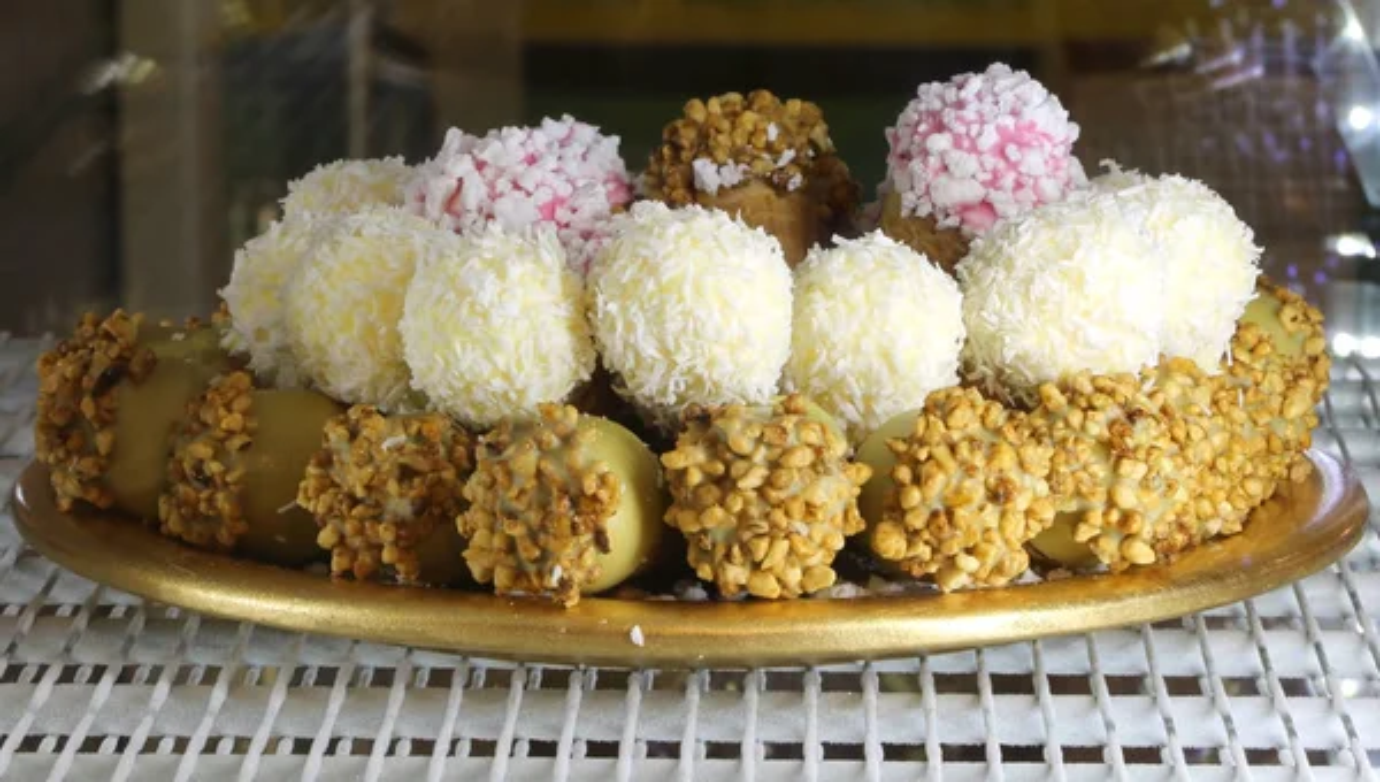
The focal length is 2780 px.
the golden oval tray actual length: 0.286 m
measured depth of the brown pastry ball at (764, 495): 0.594 m
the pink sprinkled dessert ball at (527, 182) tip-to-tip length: 0.054 m
